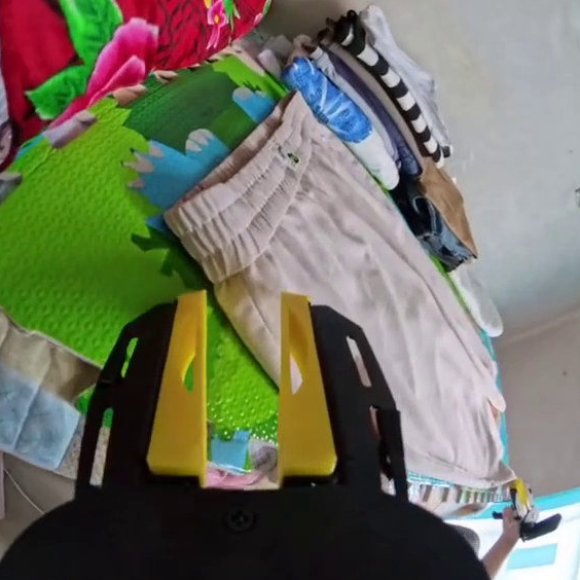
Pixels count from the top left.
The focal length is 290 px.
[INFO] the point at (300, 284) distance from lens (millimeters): 293
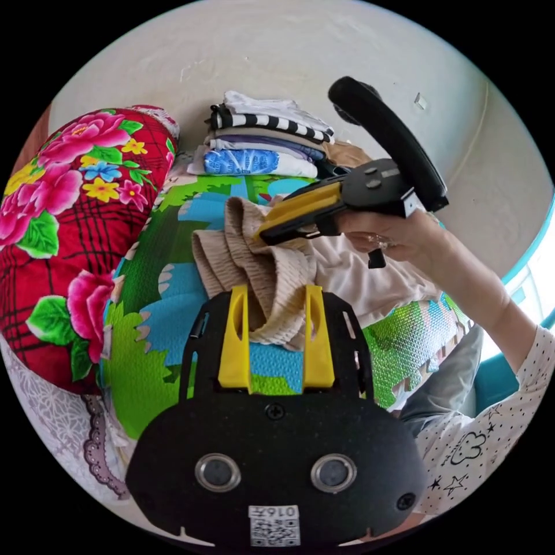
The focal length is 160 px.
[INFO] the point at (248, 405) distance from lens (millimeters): 47
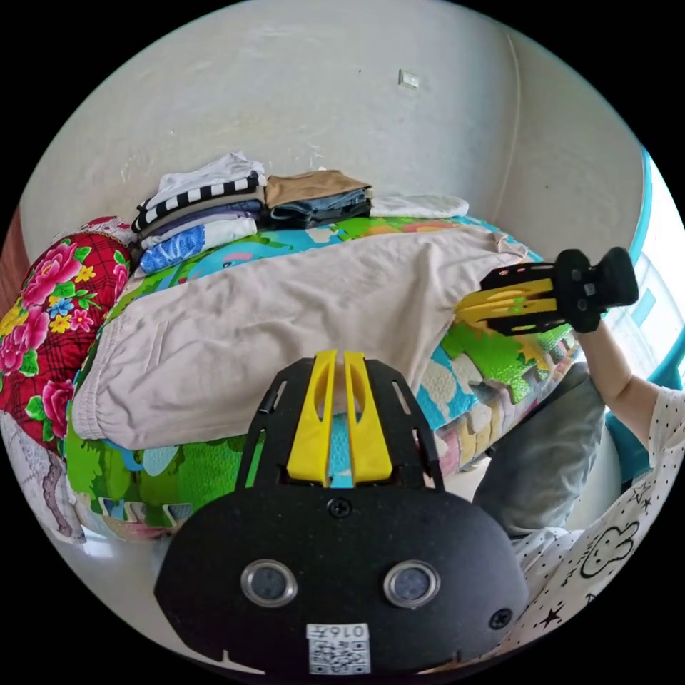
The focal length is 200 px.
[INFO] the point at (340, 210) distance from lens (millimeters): 594
